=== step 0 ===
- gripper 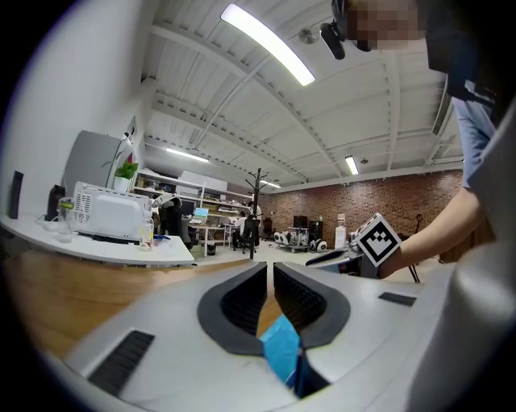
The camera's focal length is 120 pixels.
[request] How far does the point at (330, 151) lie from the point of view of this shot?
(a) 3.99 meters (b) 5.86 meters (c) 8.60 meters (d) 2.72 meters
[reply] (d) 2.72 meters
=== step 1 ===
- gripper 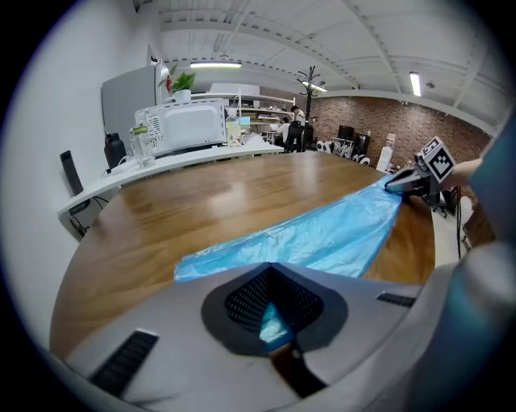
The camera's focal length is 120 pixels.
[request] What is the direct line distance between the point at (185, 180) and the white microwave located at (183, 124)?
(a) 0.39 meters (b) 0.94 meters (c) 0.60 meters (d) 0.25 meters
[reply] (a) 0.39 meters
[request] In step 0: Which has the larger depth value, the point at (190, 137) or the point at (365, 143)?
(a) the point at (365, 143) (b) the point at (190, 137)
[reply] (b) the point at (190, 137)
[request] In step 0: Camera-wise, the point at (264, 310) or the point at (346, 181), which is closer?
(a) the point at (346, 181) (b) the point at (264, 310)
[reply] (b) the point at (264, 310)
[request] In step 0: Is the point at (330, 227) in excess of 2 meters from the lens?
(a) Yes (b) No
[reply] (a) Yes
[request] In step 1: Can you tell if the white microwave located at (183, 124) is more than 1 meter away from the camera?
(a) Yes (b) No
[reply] (b) No
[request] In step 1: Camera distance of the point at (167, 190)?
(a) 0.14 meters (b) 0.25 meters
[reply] (b) 0.25 meters
